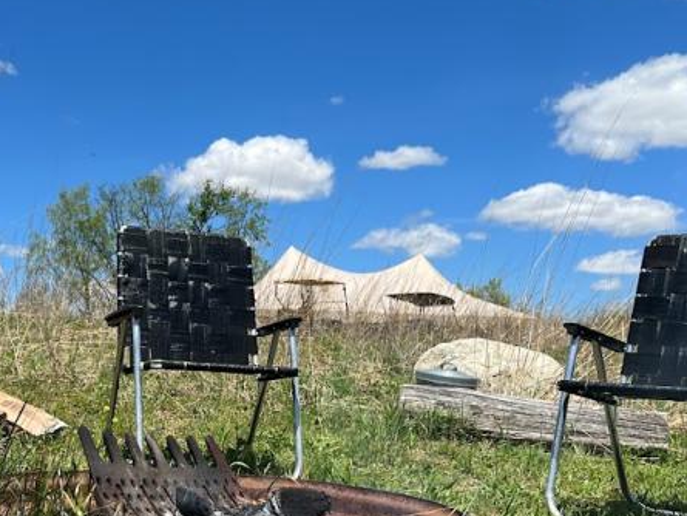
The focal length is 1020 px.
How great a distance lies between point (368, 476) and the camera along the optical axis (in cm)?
413

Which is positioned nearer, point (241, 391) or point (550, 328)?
point (241, 391)

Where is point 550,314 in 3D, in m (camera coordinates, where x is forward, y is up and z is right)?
(8.50, -0.47, 1.66)

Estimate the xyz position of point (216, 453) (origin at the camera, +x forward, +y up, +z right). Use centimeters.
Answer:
(261, -51, -33)

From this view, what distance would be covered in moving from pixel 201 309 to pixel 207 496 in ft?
6.42

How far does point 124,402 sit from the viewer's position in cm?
548

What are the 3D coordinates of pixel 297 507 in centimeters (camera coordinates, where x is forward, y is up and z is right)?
(245, -61, -11)

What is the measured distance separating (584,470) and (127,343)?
7.68 feet

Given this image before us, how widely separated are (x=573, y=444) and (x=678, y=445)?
0.77 meters

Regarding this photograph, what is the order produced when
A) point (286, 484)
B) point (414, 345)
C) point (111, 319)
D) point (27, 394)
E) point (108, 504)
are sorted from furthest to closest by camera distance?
point (414, 345)
point (27, 394)
point (111, 319)
point (286, 484)
point (108, 504)

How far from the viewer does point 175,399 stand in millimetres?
5719

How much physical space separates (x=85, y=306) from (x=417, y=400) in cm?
308

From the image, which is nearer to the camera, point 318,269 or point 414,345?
point 414,345

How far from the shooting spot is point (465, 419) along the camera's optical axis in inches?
222

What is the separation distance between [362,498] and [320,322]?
566 centimetres

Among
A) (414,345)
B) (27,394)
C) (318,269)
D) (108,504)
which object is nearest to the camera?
(108,504)

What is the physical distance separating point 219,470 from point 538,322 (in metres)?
5.97

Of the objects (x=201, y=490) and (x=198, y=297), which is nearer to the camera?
(x=201, y=490)

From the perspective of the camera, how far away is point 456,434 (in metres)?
5.65

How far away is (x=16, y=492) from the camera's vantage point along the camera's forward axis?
7.40 feet

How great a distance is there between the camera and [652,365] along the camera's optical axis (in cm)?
409

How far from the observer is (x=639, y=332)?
4148 millimetres

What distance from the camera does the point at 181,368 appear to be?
383 centimetres
